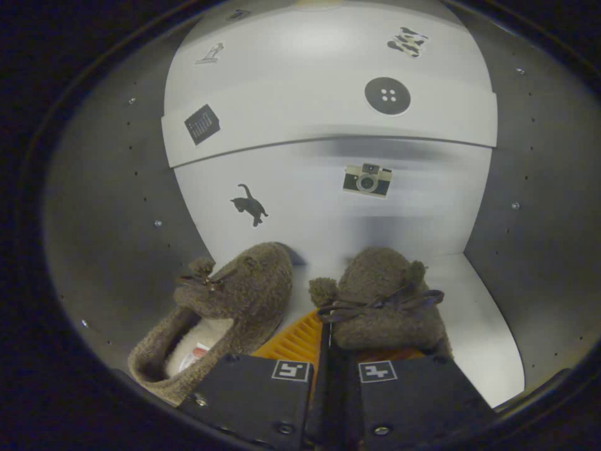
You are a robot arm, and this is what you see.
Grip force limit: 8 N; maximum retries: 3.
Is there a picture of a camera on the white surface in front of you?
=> Yes, there is a picture of a camera on it.
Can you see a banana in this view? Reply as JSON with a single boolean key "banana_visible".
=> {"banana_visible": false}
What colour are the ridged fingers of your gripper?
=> They are yellow-orange.
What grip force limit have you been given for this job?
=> 8 N
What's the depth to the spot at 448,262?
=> About 194 millimetres.
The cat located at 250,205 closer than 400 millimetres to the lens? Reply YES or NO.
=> YES.
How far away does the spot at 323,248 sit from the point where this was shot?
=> About 232 millimetres.
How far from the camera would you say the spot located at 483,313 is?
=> About 114 millimetres.
